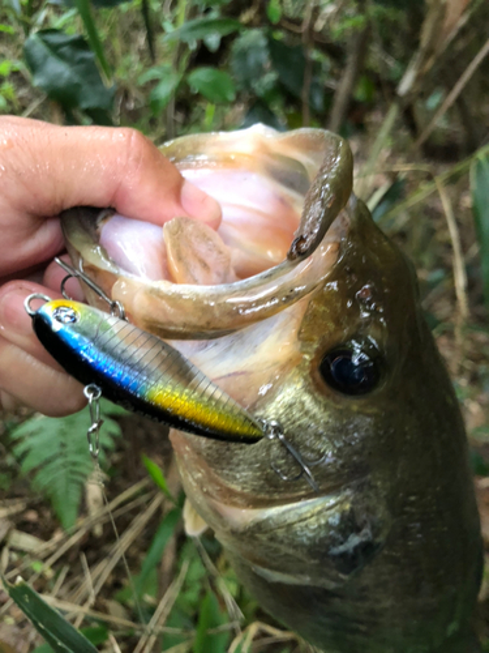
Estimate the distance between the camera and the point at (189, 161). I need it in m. 0.260
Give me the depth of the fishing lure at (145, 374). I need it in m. 0.179
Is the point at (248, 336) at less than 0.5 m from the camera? Yes
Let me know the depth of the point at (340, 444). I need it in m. 0.236
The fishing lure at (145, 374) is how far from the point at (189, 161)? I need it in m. 0.110
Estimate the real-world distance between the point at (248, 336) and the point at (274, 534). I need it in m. 0.075
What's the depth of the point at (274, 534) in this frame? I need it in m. 0.249
